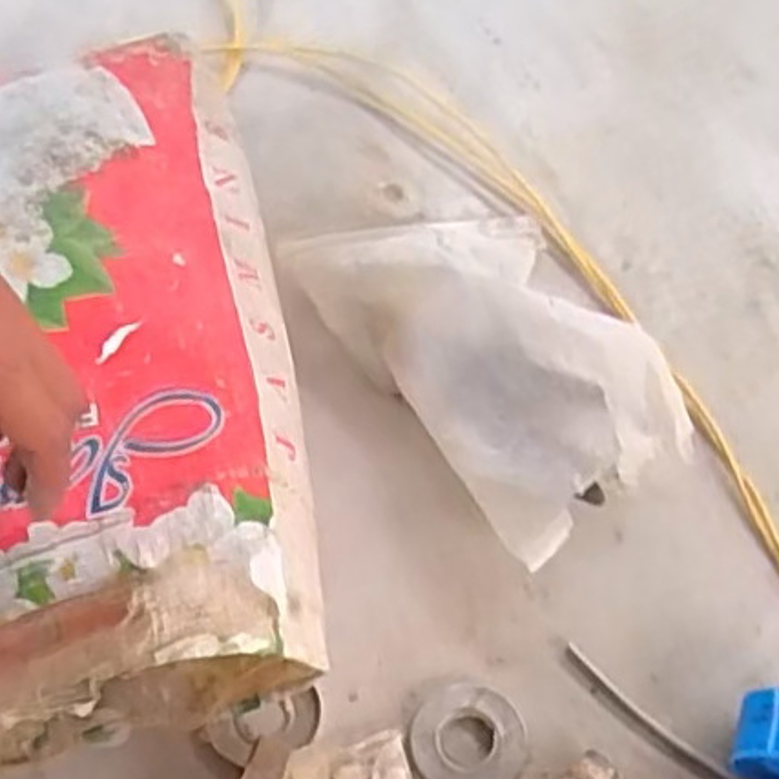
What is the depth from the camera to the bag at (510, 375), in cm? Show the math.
Opposite edges: (285, 241), (547, 562)
Physical size parallel to the image plane ≈ 22.5 cm
Size in pixels = √((547 - 285)² + (562 - 241)²) = 414 px
Focal length ≈ 1040 px
Distance from the camera = focal length · physical size / size in pixels = 1040 · 22.5 / 414 = 56.5 cm
